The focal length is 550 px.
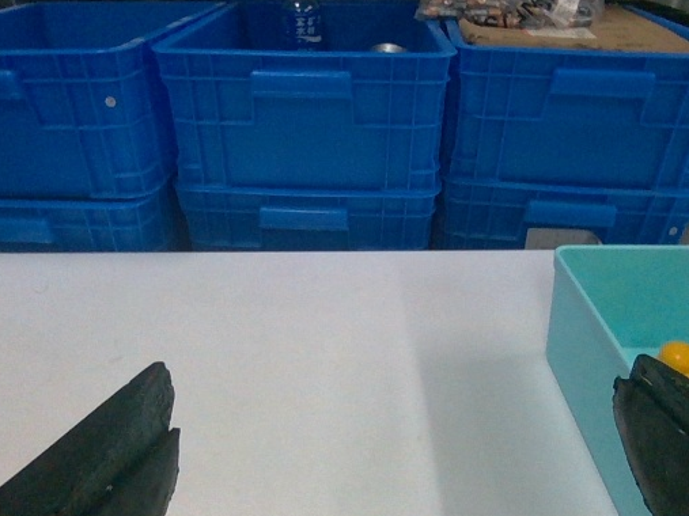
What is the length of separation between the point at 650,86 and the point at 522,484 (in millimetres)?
443

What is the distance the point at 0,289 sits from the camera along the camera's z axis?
0.56 meters

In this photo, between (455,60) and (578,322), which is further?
(455,60)

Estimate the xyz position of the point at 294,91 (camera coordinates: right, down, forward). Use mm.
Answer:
(-51, -171, 561)

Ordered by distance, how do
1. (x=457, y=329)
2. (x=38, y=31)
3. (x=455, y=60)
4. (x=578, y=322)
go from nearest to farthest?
(x=578, y=322)
(x=457, y=329)
(x=455, y=60)
(x=38, y=31)

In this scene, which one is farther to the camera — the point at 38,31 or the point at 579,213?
the point at 38,31

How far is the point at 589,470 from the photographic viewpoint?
372mm

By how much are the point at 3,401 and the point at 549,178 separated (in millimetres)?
596

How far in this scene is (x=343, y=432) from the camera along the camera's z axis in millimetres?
403

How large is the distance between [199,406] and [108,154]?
30.7 cm

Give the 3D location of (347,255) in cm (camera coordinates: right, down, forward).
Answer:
(0.3, -0.2, 61.1)

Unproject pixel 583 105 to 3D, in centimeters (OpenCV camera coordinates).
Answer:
(26.6, -17.1, 60.2)

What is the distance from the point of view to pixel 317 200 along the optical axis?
64.2 centimetres

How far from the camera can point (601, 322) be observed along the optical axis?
345 millimetres

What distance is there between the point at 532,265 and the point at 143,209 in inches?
17.07

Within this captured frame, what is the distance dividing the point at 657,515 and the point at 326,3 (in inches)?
36.64

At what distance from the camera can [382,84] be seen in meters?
0.57

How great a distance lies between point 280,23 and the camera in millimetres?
903

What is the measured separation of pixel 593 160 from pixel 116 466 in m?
0.66

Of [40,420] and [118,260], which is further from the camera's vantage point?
[118,260]

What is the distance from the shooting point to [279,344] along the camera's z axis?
1.597 feet

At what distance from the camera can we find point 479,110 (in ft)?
2.03

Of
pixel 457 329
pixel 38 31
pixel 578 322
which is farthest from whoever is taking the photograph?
pixel 38 31
